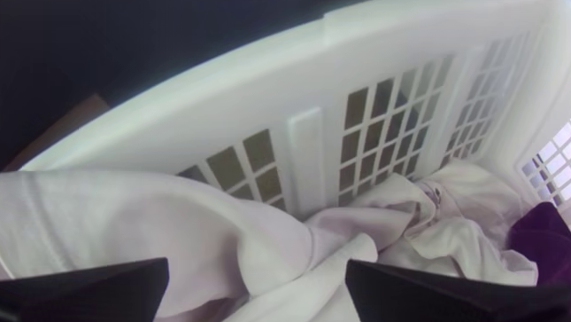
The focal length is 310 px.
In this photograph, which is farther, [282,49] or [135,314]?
[282,49]

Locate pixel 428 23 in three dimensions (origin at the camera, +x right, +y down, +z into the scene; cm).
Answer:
(8.4, -8.1, 15.1)

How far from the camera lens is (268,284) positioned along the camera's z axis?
19.0cm

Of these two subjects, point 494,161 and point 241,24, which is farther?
point 241,24

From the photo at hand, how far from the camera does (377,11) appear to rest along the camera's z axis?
0.475 ft

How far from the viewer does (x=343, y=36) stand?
13.7cm

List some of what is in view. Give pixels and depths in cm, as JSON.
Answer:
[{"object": "laundry basket", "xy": [224, 91], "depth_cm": 12.8}]

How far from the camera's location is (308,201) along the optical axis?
0.241 meters

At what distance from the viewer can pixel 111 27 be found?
53.6 cm

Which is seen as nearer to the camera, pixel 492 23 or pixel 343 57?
pixel 343 57

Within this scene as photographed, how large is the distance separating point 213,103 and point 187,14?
0.623 m

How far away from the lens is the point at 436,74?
0.201 metres

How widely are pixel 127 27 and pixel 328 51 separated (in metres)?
0.612

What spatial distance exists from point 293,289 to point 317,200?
0.079m

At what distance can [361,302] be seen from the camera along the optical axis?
0.096 m

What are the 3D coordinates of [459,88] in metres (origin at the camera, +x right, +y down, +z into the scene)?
(0.150, -0.065, 0.228)

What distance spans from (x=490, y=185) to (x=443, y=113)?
0.149 meters

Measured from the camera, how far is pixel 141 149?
0.417 ft
